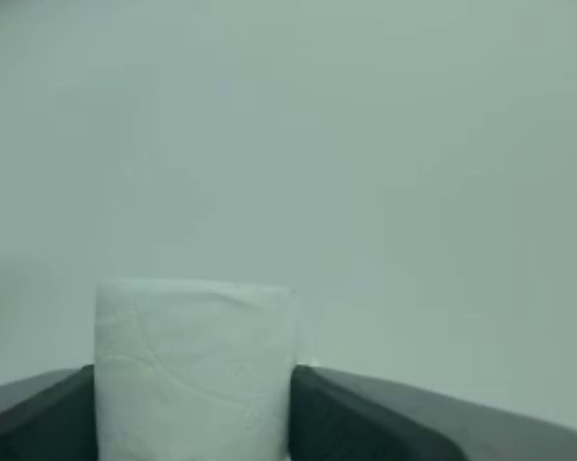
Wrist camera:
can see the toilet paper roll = YES
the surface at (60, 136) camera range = 30.1 cm
